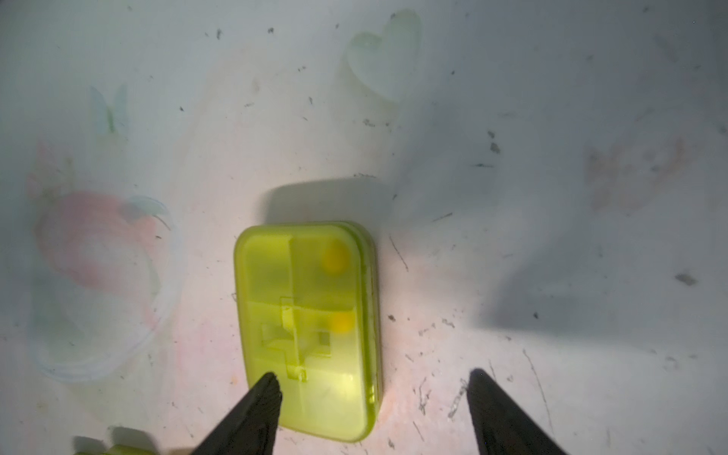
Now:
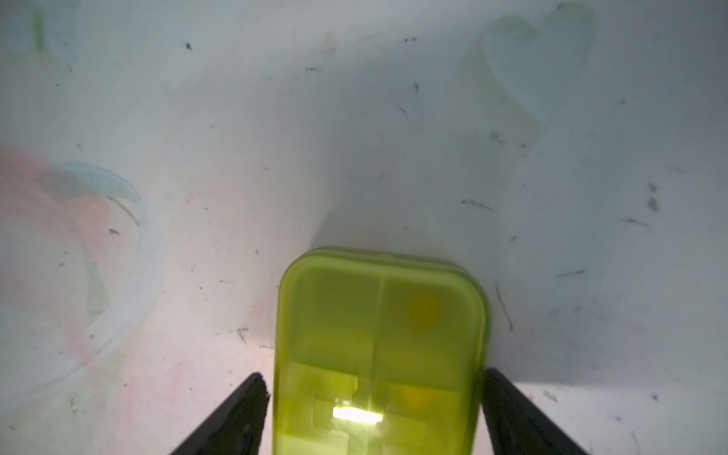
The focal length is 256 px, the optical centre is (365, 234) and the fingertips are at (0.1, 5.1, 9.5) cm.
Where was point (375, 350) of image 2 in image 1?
[294, 290]
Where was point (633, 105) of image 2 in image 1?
[459, 74]
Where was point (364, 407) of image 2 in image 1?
[293, 330]
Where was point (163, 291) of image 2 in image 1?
[188, 273]
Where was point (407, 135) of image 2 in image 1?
[311, 135]
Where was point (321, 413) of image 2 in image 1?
[267, 339]
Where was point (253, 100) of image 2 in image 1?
[219, 134]
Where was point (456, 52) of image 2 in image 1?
[331, 69]
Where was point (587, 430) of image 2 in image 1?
[485, 350]
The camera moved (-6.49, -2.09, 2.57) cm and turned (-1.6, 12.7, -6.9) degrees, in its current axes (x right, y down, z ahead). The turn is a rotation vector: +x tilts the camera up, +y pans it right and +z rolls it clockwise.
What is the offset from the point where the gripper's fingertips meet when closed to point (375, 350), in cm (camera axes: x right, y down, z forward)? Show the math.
Same point in image 1: (294, 290)
Lens distortion: small
Without the rotation = (294, 290) rotated by (1.6, -12.7, 6.9) degrees = (222, 274)
Disparity in x = 222 - 375 = -153 px
Pixels from centre = 222 - 365 = -143 px
Depth = (focal length · move right - pixels from centre · move ahead) / disparity = (256 · (-6.49) - (-143) · 2.57) / (-153) = (-1661.44 - (-367.51)) / (-153) = -1293.93 / (-153) = 8.5 cm
Right of the camera ≈ 0.3 cm
Down from the camera ≈ 3.6 cm
Offset = (right, down, depth) - fingertips = (0.3, 3.6, 8.5) - (0.1, 5.1, 9.5) = (0.2, -1.5, -1.0) cm
If I closed now, would that point be between the fingertips? no
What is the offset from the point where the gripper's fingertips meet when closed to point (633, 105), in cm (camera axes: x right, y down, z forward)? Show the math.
Same point in image 1: (459, 74)
Lens distortion: small
Without the rotation = (459, 74) rotated by (1.6, -12.7, 6.9) degrees = (417, 83)
Disparity in x = 417 - 633 = -216 px
Pixels from centre = 417 - 365 = 52 px
Depth = (focal length · move right - pixels from centre · move ahead) / disparity = (256 · (-6.49) - 52 · 2.57) / (-216) = (-1661.44 - 133.64) / (-216) = -1795.08 / (-216) = 8.3 cm
Right of the camera ≈ 8.7 cm
Down from the camera ≈ -3.9 cm
Offset = (right, down, depth) - fingertips = (8.7, -3.9, 8.3) - (0.1, 5.1, 9.5) = (8.6, -9.0, -1.2) cm
If I closed now, would that point be between the fingertips? no
